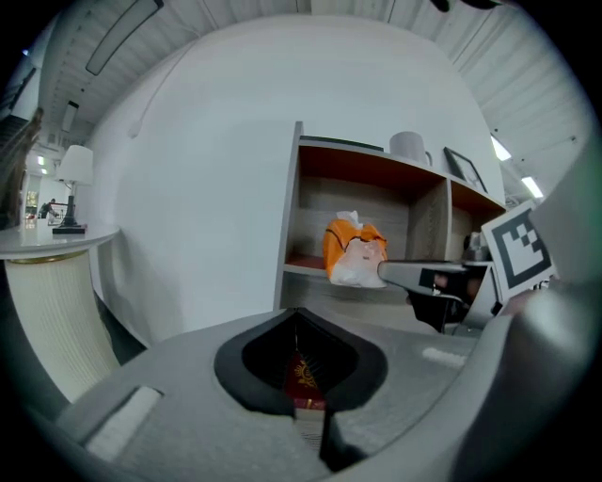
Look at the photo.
Prompt: what is distance of the pack at 356,252 to the camera
I need it in m. No need to be exact. Format: JSON
Response: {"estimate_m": 0.18}

Prompt: Tell me the distance between the pack at 356,252 and the spot at 233,157. I need it in m. No need to be exact. Format: JSON
Response: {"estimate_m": 0.42}

Prompt: How far is the spot at 426,286 located from the spot at 333,111? I need it in m. No need to be exact. Format: JSON
Response: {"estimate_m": 0.49}

Prompt: Taking depth into account, what's the distance between the spot at 207,210 and the spot at 387,216? I need it in m. No need to be exact. Format: JSON
Response: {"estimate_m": 0.50}

